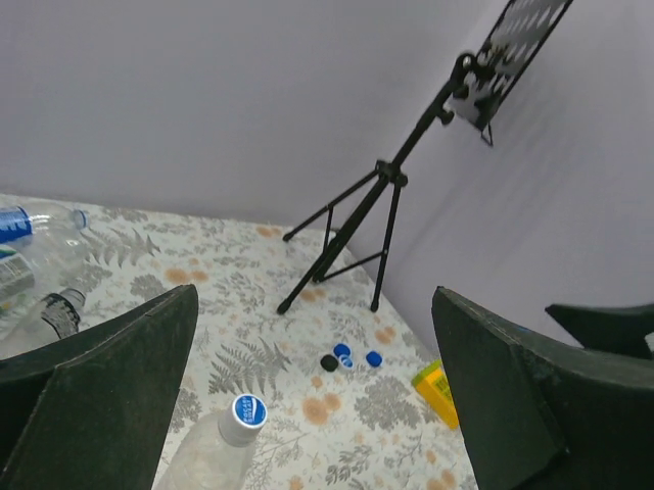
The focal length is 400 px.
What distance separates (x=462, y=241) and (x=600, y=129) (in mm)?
327

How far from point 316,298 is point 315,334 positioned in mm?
104

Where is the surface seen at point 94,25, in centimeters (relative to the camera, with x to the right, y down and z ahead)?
(-31.3, -31.2, 55.2)

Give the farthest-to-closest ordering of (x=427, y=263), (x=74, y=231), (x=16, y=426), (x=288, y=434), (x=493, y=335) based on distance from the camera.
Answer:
(x=427, y=263) → (x=74, y=231) → (x=288, y=434) → (x=493, y=335) → (x=16, y=426)

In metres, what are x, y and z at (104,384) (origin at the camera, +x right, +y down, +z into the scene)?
(-0.047, 0.030, 0.088)

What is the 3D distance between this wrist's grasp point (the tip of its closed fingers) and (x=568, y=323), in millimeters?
394

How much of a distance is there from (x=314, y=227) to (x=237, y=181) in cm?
28.1

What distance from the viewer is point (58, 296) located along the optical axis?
47.0cm

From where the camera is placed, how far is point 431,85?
97.2 cm

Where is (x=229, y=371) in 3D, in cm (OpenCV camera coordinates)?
(-12.9, 17.7, 57.9)

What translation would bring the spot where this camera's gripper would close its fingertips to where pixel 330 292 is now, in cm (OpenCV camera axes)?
(2.7, 7.7, 72.1)

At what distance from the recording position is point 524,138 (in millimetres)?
809

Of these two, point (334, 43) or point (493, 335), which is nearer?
point (493, 335)

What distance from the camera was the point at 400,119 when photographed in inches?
39.26

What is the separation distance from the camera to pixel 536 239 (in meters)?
0.781

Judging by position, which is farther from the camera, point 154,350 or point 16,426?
point 154,350

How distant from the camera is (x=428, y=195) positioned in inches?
37.85

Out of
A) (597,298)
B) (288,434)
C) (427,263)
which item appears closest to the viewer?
(288,434)

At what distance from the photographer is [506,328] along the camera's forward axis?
0.101 meters

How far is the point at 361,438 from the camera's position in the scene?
0.605m

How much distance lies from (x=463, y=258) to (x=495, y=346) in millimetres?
838

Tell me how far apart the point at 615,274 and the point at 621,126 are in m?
0.258

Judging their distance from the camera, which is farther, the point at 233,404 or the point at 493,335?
the point at 233,404

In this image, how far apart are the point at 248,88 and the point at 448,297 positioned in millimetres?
695

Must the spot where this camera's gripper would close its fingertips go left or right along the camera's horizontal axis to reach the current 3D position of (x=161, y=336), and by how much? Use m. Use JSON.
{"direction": "left", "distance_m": 0.045}

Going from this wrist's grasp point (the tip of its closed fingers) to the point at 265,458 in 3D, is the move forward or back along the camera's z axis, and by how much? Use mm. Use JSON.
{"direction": "forward", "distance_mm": 354}

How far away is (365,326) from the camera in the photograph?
2.761 ft
